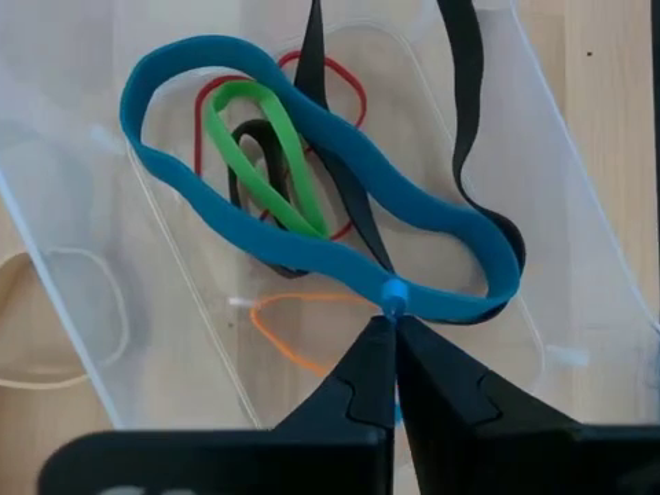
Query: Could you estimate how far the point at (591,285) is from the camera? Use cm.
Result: About 19.4 centimeters.
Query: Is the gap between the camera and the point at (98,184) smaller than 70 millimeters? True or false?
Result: False.
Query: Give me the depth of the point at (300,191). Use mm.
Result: About 156 millimeters.
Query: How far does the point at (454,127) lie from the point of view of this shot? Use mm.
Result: About 191 millimeters.
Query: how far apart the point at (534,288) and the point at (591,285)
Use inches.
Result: About 1.1 inches.
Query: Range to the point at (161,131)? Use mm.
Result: About 174 millimeters.
